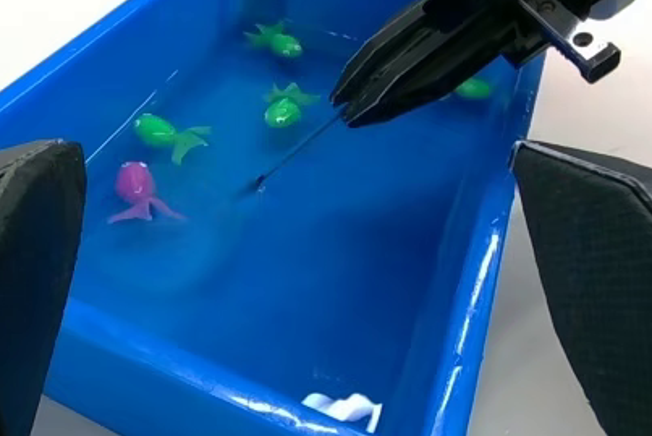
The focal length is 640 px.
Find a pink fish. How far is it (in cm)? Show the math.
Pixel: (135, 183)
Endpoints: (143, 163), (147, 220)
Size in pixels = sqrt((147 - 143)^2 + (220 - 163)^2) = 57 px
Real size: about 2.5 cm
Depth = focal length * real size / size in pixels = 640 * 2.5 / 57 = 28.1 cm
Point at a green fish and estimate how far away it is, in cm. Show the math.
Pixel: (156, 132)
Endpoints: (135, 132), (197, 146)
Size in pixels = sqrt((197 - 135)^2 + (146 - 132)^2) = 64 px
Real size: about 3.0 cm
Depth = focal length * real size / size in pixels = 640 * 3.0 / 64 = 30.0 cm
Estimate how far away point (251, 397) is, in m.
0.152
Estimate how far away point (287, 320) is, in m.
0.231
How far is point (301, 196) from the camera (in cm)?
27.0
